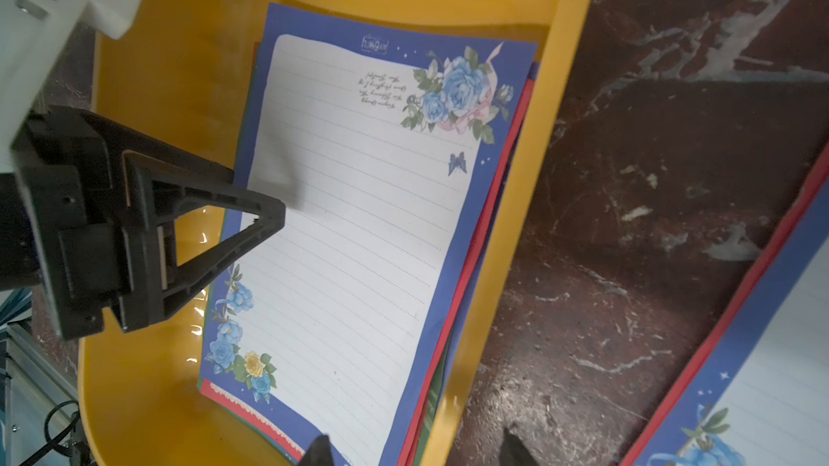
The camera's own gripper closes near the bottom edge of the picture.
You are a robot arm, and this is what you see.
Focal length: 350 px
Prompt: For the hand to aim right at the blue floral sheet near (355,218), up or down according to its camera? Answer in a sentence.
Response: To line up on the blue floral sheet, the camera view shows the gripper should go up.

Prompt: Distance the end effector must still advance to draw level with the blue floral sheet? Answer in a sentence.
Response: In the gripper's forward direction, the gap from the tips to the blue floral sheet measures 123mm.

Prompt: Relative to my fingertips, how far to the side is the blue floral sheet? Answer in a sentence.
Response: The side-to-side move that centers the gripper on the blue floral sheet is 35mm to the left.

